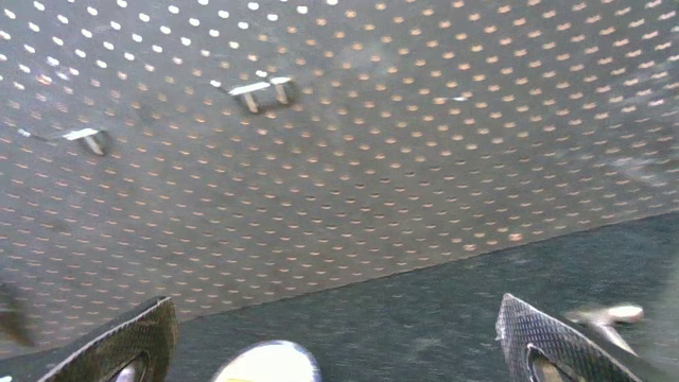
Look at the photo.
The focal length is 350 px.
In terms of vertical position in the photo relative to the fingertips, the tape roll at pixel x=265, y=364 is further down.
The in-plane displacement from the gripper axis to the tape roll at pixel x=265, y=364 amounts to 6 cm to the left and 19 cm down.
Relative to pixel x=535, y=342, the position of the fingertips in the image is higher.
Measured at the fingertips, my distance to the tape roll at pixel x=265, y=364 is 23 cm.
